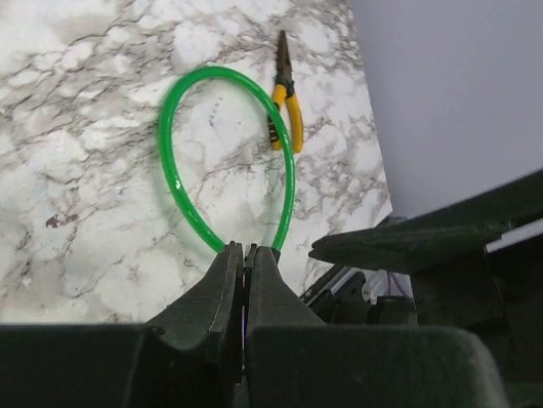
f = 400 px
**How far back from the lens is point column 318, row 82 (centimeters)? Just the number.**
60.2

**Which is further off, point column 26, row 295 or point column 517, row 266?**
point column 26, row 295

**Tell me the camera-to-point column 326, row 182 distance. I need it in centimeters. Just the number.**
60.5

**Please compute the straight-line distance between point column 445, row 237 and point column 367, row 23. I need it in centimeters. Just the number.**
61.9

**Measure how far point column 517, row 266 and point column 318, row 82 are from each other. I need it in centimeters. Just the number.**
45.7

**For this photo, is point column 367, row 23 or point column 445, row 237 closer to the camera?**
point column 445, row 237

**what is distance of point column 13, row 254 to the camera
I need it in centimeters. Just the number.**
28.3

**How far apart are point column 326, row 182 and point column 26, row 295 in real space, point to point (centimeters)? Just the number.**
42.2

